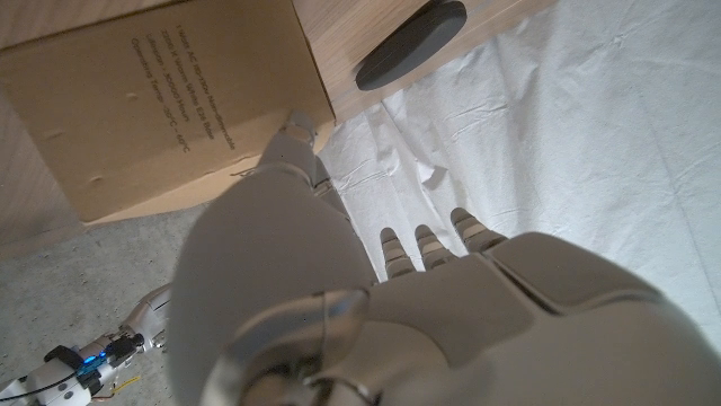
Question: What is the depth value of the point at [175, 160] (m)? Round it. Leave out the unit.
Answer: 0.14

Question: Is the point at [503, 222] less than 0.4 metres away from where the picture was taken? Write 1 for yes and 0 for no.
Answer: 0

